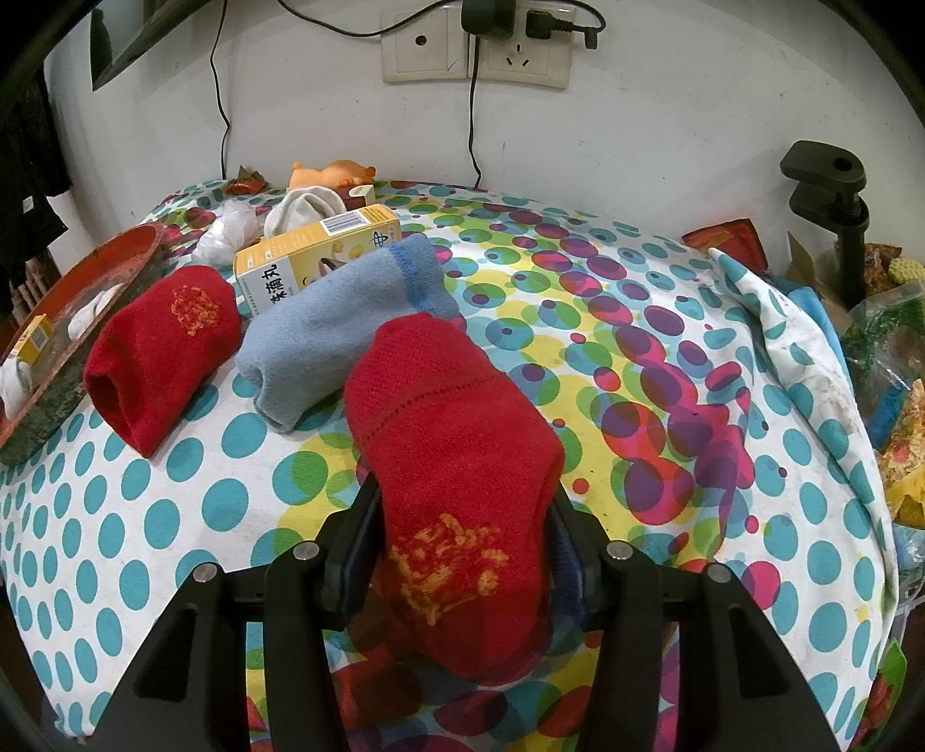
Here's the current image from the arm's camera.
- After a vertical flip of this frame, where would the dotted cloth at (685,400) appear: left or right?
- right
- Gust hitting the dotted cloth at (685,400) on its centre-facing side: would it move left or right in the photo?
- right
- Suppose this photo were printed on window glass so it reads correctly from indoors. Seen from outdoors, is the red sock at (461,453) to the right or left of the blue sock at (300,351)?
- left
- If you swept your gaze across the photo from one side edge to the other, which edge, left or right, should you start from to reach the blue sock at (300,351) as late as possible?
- right
